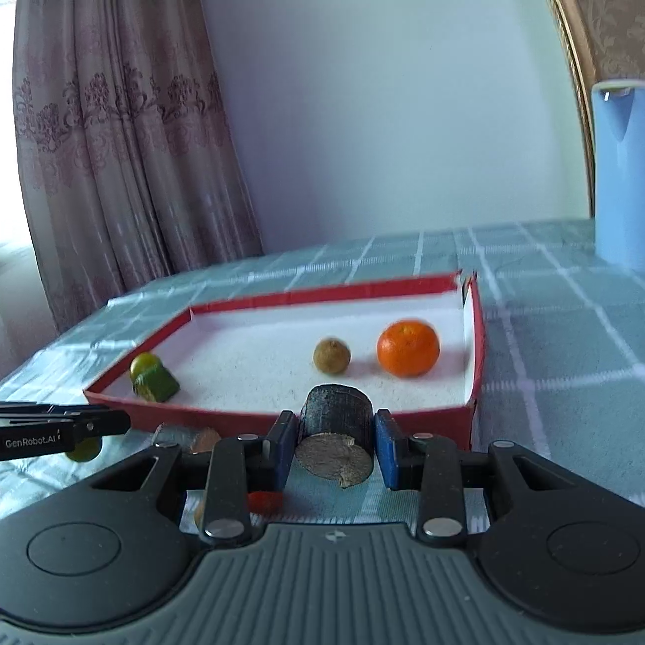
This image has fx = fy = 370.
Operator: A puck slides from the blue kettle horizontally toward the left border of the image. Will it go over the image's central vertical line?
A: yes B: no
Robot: A: yes
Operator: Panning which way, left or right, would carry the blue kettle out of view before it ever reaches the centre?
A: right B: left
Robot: B: left
